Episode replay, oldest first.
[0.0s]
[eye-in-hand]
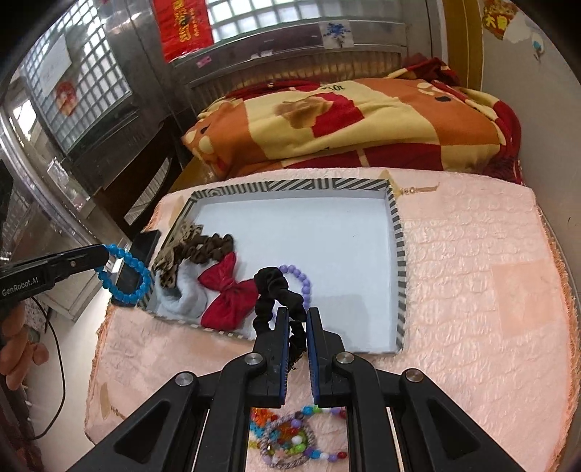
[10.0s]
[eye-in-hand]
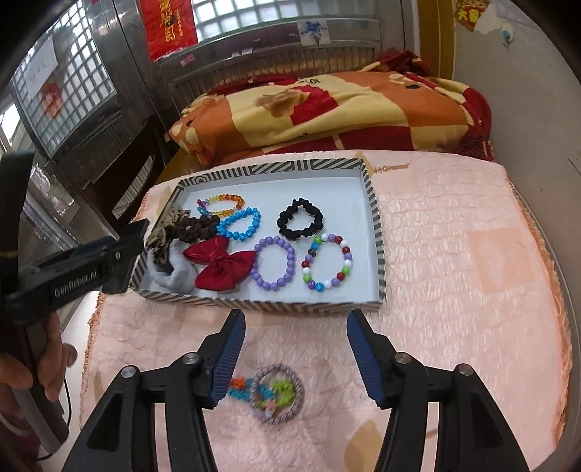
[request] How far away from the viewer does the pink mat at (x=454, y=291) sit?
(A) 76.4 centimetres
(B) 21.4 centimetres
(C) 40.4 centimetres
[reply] B
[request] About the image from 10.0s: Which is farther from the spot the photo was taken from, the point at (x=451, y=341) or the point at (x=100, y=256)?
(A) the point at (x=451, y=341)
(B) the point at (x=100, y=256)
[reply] A
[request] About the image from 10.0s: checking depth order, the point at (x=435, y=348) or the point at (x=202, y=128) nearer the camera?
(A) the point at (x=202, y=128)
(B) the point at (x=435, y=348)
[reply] B
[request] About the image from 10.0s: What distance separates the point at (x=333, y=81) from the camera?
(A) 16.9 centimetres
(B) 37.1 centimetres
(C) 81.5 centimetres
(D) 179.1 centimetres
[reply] B
